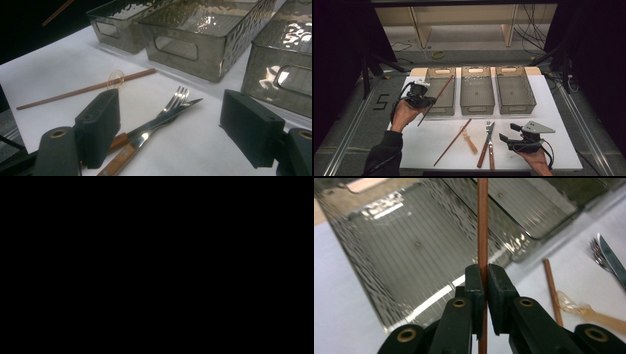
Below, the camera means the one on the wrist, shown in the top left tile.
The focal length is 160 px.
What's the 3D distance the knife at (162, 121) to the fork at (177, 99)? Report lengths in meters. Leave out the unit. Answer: 0.047
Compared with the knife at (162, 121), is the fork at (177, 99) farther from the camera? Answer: Yes.
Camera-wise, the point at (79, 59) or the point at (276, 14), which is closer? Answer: point at (276, 14)
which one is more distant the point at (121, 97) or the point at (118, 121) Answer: point at (121, 97)
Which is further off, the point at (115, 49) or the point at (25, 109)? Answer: point at (115, 49)
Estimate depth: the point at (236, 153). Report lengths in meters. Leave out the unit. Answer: 0.166
